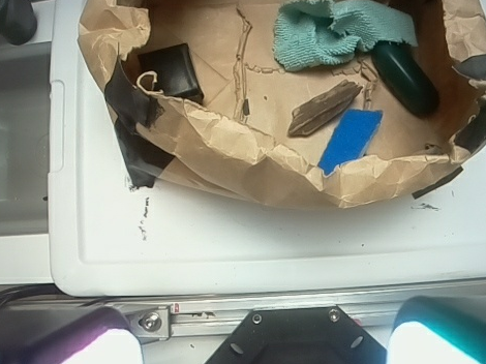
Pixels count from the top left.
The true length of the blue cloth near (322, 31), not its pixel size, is 0.111 m.
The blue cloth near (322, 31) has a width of 0.045 m.
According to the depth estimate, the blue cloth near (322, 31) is 0.275 m from the camera.
